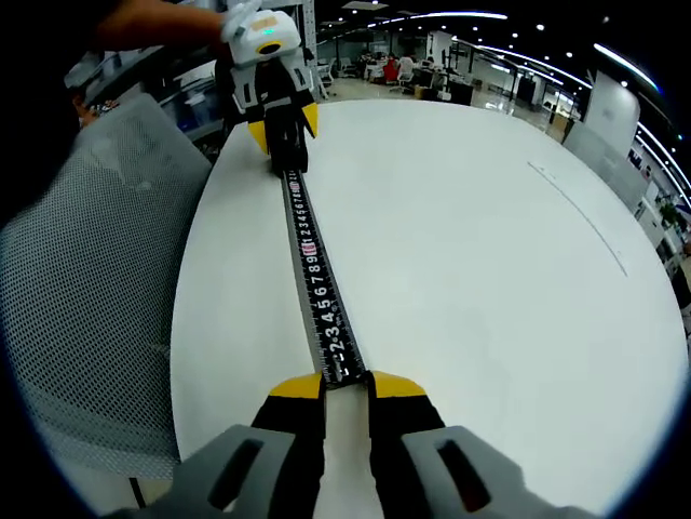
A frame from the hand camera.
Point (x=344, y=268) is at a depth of 18 centimetres.
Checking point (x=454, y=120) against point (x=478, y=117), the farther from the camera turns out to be point (x=478, y=117).
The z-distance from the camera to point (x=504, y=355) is 13 centimetres.
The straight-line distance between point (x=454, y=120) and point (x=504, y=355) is 56 centimetres.
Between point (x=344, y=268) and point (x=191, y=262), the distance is 15 centimetres.
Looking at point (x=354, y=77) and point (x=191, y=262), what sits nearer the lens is point (x=191, y=262).
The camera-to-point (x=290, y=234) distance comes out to 20 centimetres.
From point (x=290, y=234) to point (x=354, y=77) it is 655 centimetres.
